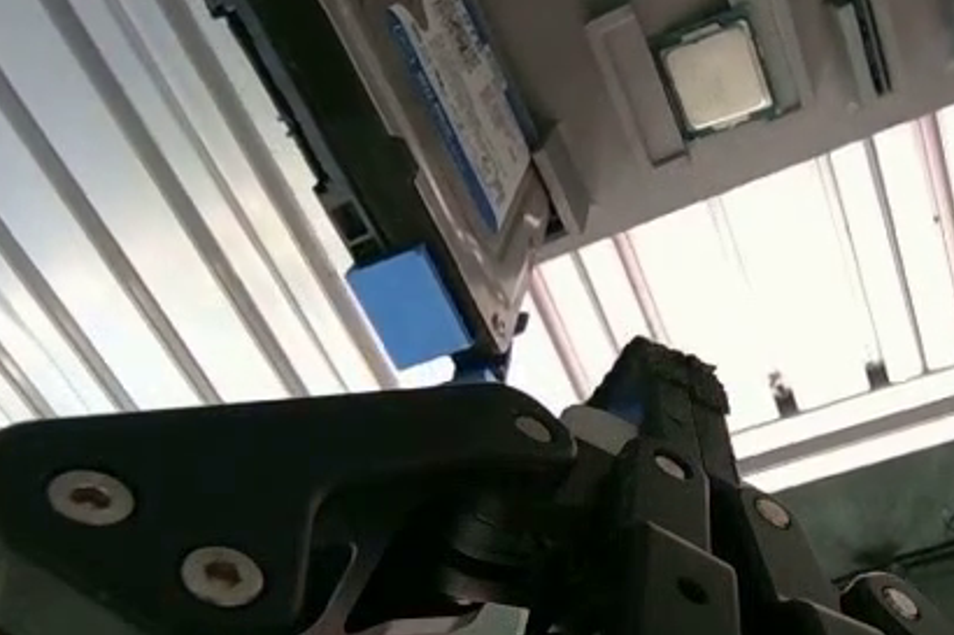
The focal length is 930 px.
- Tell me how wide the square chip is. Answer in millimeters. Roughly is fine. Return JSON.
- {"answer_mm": 34}
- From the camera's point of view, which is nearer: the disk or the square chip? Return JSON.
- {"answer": "disk"}
